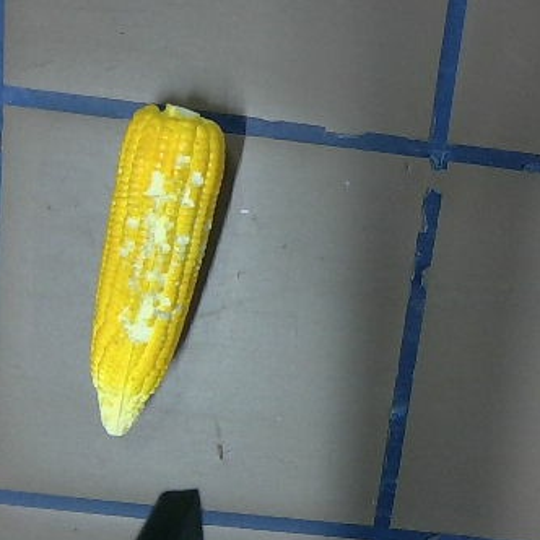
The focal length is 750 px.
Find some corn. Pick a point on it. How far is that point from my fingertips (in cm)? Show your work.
Where the fingertips would meet: at (425, 504), depth: about 16.0 cm
Corn: at (173, 150), depth: about 36.0 cm
Forward = object depth - fingertip depth = 36.0 - 16.0 = 20.0 cm
Right of the fingertips: about -10.5 cm
Down from the fingertips: about -9.7 cm
Straight-line distance = sqrt(forward^2 + right^2 + down^2) = sqrt(20.0^2 + (-10.5)^2 + (-9.7)^2) = 24.6 cm
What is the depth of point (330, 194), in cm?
41.3
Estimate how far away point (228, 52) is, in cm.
39.5
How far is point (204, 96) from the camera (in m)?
0.40
